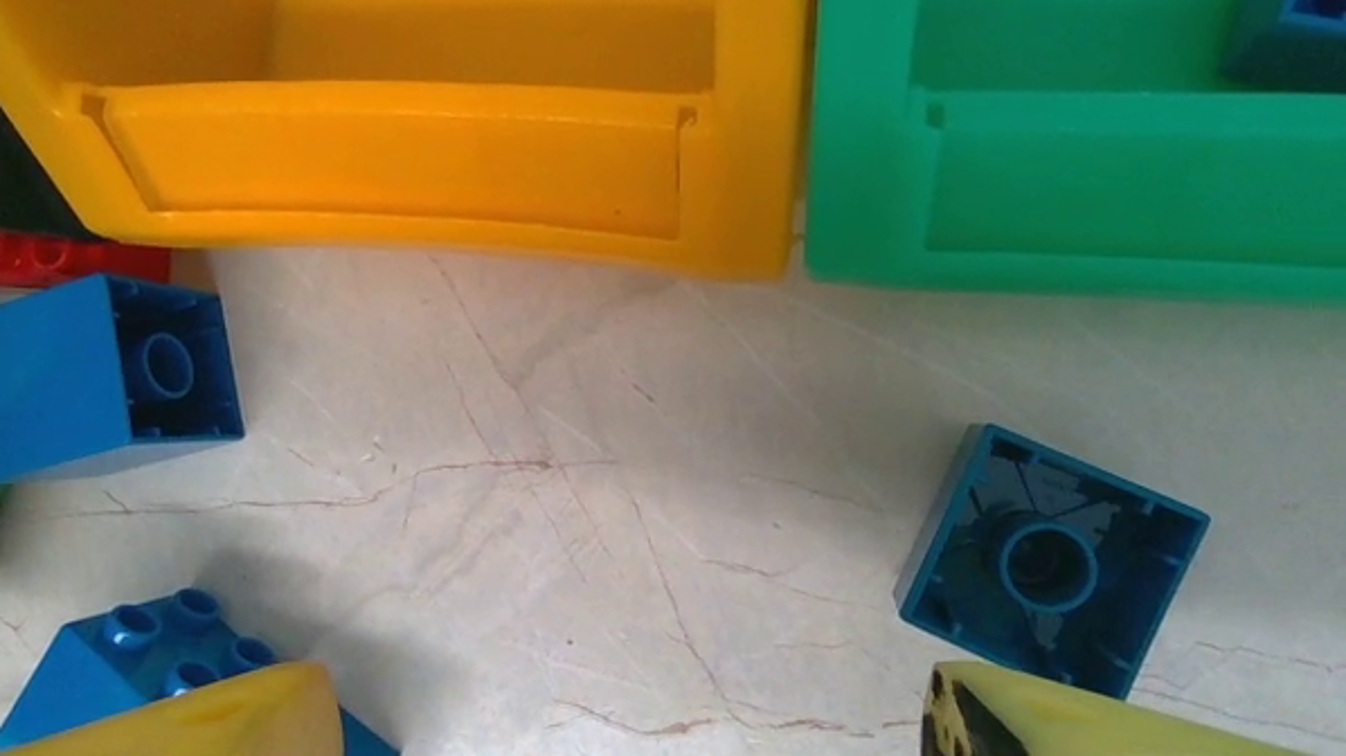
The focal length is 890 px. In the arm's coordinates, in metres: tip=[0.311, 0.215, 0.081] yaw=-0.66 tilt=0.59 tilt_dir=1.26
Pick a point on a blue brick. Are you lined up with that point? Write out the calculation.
Blue brick: at (1054, 561)
Where the gripper would land: (712, 604)
Error right in the image ≈ 0.053 m
Error up in the image ≈ 0.010 m
Image right, in the arm's axes = (cos(yaw), sin(yaw)) = (cos(-0.66), sin(-0.66)) = (0.790, -0.613)
Image up, in the arm's axes = (-sin(yaw), cos(yaw)) = (0.613, 0.790)
Move = error right × image right + error up × image up = 0.053 × (0.790, -0.613) + 0.010 × (0.613, 0.790) = (0.048, -0.025) m
Goal = tip + move = (0.311, 0.215) + (0.048, -0.025) = (0.359, 0.190) m
Length of the move = √(0.048² + (-0.025)²) = 0.054 m
Lined up (within 0.02 m)? 0.054 ≥ 0.02, so no
